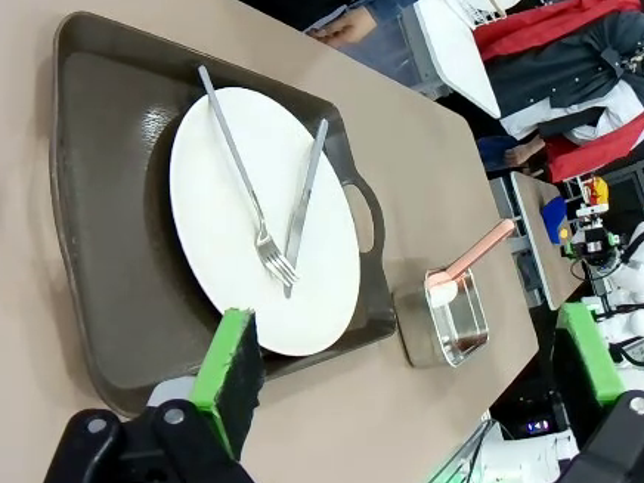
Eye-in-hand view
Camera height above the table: 0.319 metres
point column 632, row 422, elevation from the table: 0.305 metres
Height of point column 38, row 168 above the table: 0.000 metres
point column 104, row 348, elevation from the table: 0.000 metres
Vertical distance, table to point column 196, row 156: 0.017 metres
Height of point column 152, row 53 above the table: 0.023 metres
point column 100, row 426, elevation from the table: 0.203 metres
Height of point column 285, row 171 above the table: 0.019 metres
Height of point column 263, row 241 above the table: 0.016 metres
